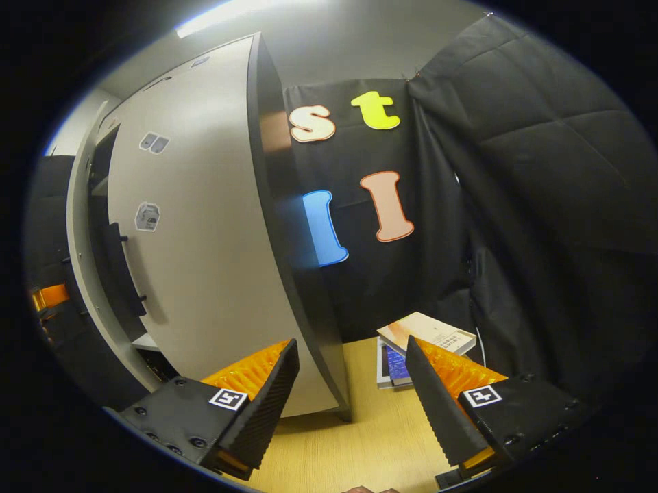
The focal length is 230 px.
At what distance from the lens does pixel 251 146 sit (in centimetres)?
24.2

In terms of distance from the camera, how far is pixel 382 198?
82.0 cm

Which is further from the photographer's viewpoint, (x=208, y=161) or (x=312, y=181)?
(x=312, y=181)

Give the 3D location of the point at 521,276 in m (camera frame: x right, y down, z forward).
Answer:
(0.672, 0.119, 0.539)

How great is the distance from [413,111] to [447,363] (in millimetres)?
1156

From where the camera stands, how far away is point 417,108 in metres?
0.81

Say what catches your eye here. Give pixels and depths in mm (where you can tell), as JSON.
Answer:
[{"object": "shoe cabinet", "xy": [90, 226]}, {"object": "books", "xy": [430, 330], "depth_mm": 558}]

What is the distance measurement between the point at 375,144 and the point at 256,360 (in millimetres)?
929

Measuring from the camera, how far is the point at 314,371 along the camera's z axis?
0.937ft

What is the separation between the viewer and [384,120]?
0.81 meters

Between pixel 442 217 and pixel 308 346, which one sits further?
pixel 442 217

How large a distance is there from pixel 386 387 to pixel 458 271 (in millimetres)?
636

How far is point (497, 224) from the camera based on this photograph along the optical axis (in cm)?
60.9

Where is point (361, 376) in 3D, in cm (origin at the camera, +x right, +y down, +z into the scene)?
(9.0, 45.4, 55.2)

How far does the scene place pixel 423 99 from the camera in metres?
0.73

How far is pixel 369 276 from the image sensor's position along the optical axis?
2.693 feet

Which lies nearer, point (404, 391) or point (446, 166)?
point (404, 391)

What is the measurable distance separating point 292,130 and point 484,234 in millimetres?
918
